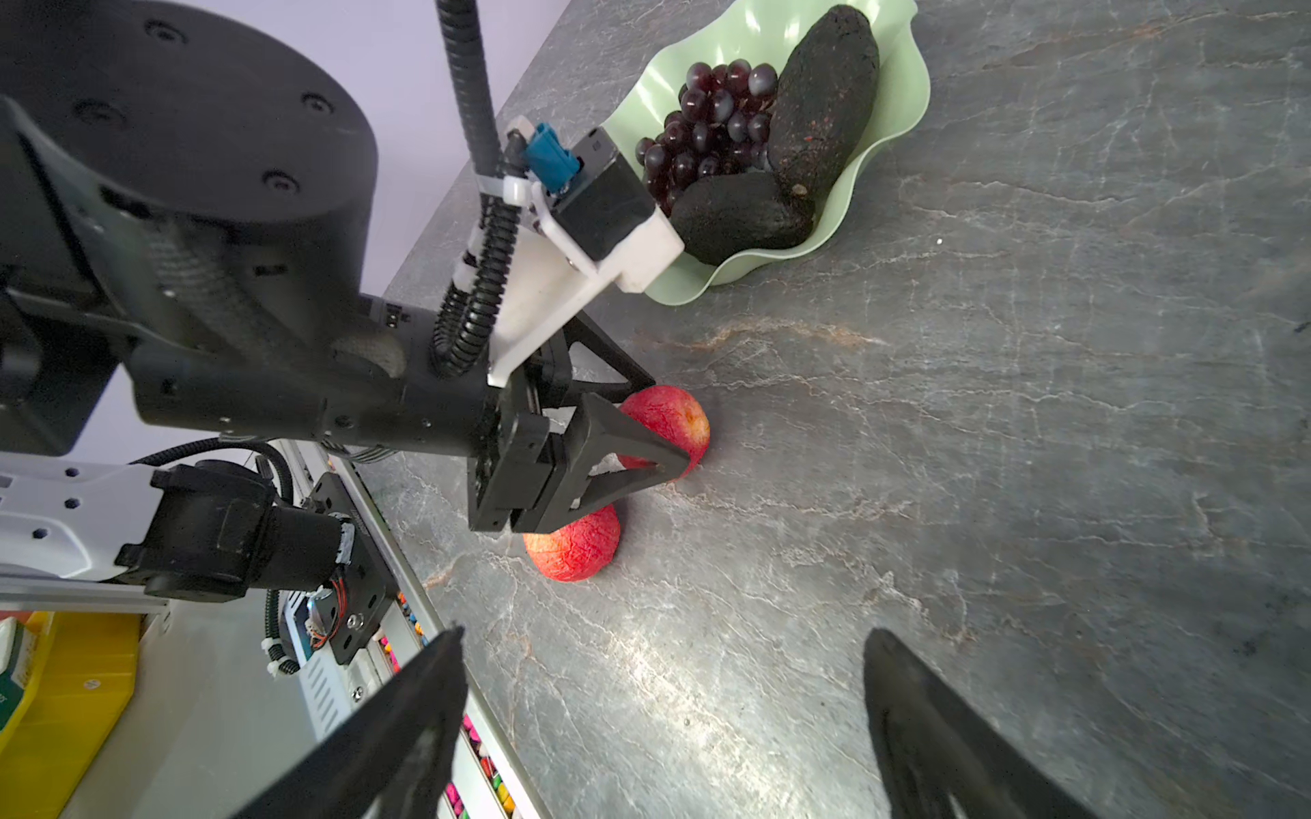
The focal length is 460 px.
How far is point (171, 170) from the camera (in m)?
0.09
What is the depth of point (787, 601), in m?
0.23
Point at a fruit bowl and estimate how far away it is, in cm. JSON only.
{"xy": [758, 32], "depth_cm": 32.1}
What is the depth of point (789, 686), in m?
0.21
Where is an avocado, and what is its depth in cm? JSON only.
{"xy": [830, 72], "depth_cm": 22.5}
